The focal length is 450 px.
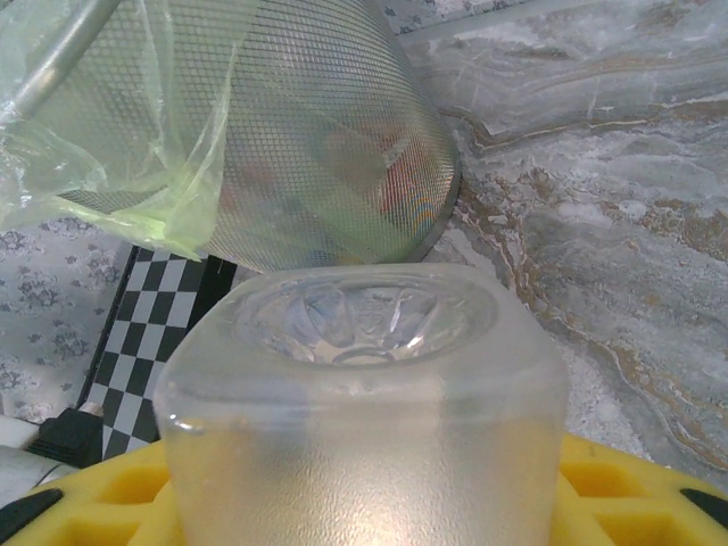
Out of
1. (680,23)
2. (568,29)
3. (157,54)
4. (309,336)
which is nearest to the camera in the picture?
(309,336)

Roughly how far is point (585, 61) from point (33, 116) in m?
0.377

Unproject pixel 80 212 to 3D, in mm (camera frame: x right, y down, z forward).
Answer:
(-154, -33, 238)

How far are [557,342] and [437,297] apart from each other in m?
0.228

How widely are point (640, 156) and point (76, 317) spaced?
0.710m

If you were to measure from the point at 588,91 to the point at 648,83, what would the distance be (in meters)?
0.041

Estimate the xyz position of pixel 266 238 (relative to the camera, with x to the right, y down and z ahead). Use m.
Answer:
(-0.064, -0.023, 0.289)

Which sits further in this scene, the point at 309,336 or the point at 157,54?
the point at 157,54

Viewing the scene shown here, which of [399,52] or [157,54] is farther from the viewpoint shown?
[399,52]

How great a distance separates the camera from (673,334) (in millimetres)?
261

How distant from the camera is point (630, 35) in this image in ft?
1.125

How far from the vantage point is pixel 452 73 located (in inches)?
17.19

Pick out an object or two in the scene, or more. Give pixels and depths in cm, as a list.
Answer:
- bin (284, 148): 23.5 cm

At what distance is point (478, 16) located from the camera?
44.6 cm

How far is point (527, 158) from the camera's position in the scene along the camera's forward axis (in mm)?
357

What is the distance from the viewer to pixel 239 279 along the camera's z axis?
511mm

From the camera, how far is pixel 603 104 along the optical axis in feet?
1.102

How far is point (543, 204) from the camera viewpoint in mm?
336
